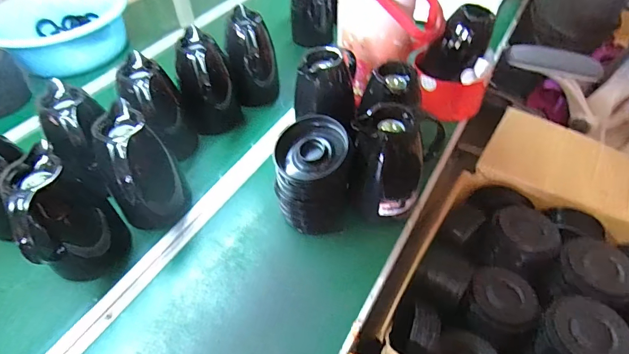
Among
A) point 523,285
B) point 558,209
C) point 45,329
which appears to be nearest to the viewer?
point 45,329

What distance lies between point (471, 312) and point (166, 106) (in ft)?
2.32

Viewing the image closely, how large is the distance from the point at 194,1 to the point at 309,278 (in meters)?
1.02

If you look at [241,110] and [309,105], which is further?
[241,110]

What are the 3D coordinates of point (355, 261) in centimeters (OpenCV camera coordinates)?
(7.1, 14.4, 65.2)

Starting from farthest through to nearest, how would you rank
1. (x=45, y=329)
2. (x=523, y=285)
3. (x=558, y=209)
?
(x=558, y=209), (x=523, y=285), (x=45, y=329)

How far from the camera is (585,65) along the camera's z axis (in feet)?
3.56

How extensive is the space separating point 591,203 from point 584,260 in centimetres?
13.6

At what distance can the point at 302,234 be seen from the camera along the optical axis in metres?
0.69

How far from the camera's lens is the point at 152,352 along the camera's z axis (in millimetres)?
553

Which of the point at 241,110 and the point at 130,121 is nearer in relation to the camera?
the point at 130,121

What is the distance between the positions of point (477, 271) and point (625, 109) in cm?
100.4

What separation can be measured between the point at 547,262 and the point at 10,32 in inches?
57.41

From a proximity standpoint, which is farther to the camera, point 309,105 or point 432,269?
point 309,105

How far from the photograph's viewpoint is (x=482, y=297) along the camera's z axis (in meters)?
0.68

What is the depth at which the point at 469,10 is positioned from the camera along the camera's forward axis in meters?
0.79

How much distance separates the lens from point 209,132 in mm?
864

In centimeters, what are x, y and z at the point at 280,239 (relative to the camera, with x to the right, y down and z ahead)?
(-6.1, 11.3, 68.5)

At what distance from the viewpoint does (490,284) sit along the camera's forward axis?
0.68 metres

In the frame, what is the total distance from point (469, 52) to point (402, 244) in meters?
0.46

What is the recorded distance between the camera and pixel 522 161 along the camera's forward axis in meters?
0.82

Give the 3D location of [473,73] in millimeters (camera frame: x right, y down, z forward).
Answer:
(342, -223, 816)

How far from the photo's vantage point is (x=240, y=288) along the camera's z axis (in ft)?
2.03
